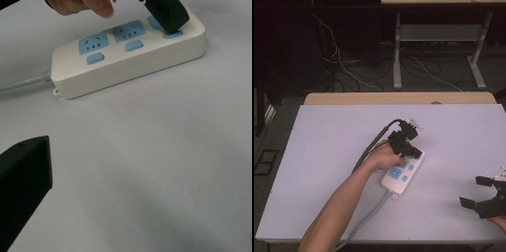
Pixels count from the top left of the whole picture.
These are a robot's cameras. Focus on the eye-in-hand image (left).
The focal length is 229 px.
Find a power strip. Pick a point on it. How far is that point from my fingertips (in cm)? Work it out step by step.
Where the fingertips would meet: pixel (155, 139), depth ≈ 11.2 cm
Power strip: pixel (125, 51), depth ≈ 23.1 cm
Ahead = object depth - fingertip depth = 23.1 - 11.2 = 11.9 cm
Right of the fingertips ≈ -2.1 cm
Down from the fingertips ≈ -8.1 cm
Total distance = √(ahead² + right² + down²) = √(11.9² + (-2.1)² + (-8.1)²) = 14.5 cm
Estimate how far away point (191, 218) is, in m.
0.15
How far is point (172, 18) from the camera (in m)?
0.21
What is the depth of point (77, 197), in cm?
17.7
